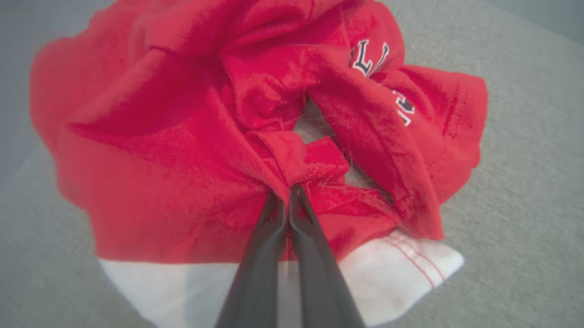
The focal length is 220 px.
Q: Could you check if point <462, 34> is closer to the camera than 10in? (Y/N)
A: Y
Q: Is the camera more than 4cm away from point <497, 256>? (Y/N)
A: Y
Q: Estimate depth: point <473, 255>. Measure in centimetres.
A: Close to 10.6cm.
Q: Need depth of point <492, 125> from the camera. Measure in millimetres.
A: 132mm from the camera.
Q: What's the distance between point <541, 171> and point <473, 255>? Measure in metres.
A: Just about 0.072m.
